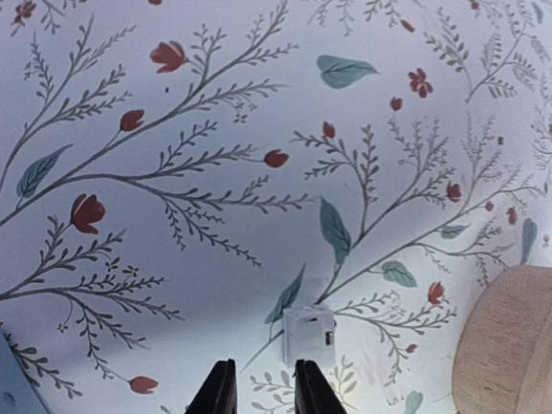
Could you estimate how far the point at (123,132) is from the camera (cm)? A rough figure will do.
12
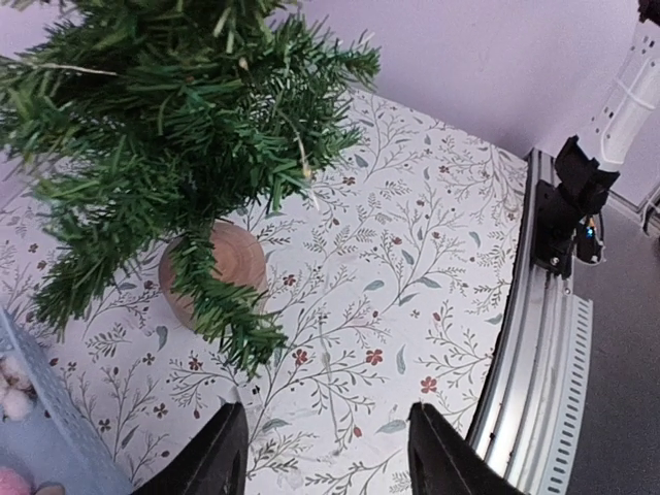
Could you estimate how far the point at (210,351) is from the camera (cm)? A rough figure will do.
32
